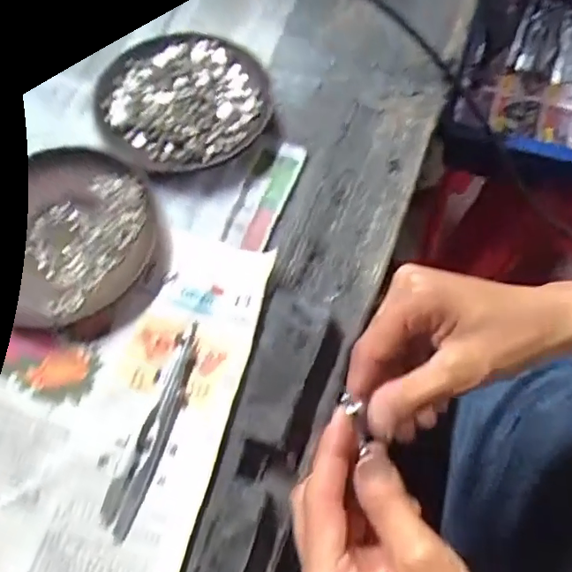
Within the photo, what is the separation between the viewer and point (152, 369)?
30.6 cm

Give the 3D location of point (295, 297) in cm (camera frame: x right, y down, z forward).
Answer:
(0.5, 0.6, 31.2)

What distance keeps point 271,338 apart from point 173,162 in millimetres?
131

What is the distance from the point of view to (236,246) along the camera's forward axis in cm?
33.5

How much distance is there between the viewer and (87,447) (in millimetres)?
292

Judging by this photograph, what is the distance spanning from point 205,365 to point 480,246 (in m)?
0.42

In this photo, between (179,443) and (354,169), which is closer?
(179,443)

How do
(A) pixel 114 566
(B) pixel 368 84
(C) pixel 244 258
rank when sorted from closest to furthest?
(A) pixel 114 566 → (C) pixel 244 258 → (B) pixel 368 84

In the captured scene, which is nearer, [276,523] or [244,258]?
[276,523]

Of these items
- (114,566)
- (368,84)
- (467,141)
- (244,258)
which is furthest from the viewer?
(467,141)

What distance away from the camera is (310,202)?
35.3cm

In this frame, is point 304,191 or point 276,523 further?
point 304,191

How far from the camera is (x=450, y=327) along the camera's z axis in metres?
0.26

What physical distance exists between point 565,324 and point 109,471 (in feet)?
0.80

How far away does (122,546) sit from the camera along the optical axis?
273 millimetres

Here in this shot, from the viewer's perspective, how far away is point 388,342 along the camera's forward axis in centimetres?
26.7

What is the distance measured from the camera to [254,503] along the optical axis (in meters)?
0.27

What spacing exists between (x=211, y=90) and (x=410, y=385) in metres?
0.23

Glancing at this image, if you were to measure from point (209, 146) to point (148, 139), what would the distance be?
4.1 centimetres

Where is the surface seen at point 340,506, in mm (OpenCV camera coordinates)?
(24, 96, 239)

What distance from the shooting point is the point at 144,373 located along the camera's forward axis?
30.6 centimetres

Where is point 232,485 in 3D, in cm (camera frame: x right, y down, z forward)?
(-2.7, 9.9, 27.2)

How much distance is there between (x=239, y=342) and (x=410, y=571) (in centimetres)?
14.3
